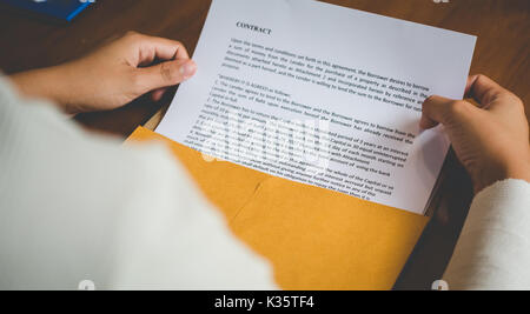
What's the spatial distance between the spot at pixel (344, 131) and the yellow manila envelope near (304, 224)?
A. 4.2 cm
B. 9.2 cm

B

In the actual world, the spot at pixel (253, 73) is how far from the spot at pixel (456, 84)?
A. 8.9 cm
B. 17.4 cm
C. 4.6 cm
D. 33.8 cm

B

How far from the camera would you say the yellow manila envelope near (304, 224) is?
A. 38.1 cm
B. 20.7 cm
C. 129.5 cm
D. 70.2 cm

A

More than 30 cm between the camera and the spot at pixel (344, 131)?
A. Yes
B. No

A

The spot at pixel (456, 84) is how far from the camera?
A. 23.9 cm
B. 42.4 cm

B

Depth of the spot at pixel (444, 171) from the viewer?
A. 40.7 cm
B. 61.3 cm

A

How far does the camera sit from the spot at pixel (253, 73)?
A. 24.2 cm
B. 45.2 cm

B

